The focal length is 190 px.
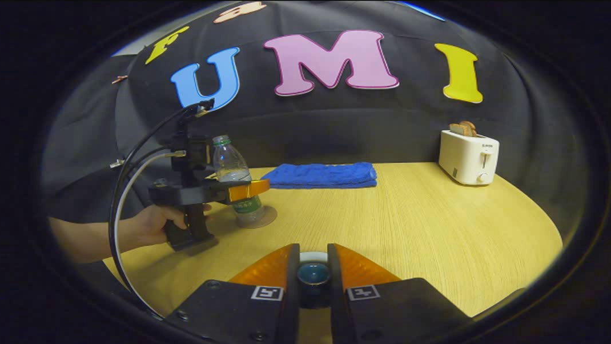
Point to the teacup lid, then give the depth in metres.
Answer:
[313,273], 0.100 metres

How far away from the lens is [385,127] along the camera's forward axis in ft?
1.860

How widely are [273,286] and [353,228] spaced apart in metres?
0.281

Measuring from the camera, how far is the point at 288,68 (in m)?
0.504

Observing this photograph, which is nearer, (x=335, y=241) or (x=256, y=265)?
(x=256, y=265)

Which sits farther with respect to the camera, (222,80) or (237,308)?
(222,80)

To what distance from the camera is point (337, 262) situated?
0.105m

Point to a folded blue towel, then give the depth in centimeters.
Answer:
[320,175], 58.1 centimeters

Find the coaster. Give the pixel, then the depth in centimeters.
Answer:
[258,217], 39.5 centimeters

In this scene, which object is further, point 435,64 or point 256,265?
point 435,64

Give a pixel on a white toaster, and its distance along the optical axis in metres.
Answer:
(468,157), 0.358 metres

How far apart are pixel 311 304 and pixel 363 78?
0.618 meters

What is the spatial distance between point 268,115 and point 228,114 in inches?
6.24

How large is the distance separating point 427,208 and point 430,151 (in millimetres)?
364

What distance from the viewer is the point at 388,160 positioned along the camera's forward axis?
2.095ft

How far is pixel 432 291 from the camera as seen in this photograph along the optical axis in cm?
5.1

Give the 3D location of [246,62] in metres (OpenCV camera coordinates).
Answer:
(-0.208, -0.434, 0.503)

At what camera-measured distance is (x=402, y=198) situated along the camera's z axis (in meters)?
0.409

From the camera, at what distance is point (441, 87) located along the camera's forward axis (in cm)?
43.9

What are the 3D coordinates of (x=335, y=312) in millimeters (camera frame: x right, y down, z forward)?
(12, 69, 56)

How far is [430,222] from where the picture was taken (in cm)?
29.5
